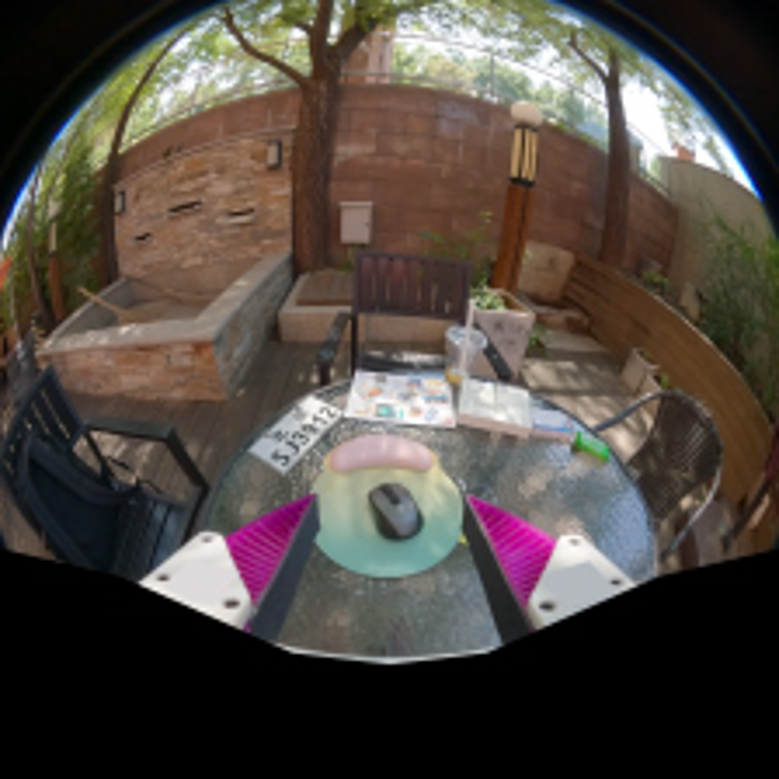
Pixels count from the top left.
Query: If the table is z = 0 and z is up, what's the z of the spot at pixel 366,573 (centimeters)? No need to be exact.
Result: 0cm
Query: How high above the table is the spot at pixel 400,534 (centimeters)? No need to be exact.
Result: 3cm
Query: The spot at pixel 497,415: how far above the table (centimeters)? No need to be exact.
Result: 3cm
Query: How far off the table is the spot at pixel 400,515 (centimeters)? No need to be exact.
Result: 4cm
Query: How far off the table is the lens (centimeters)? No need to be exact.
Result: 39cm
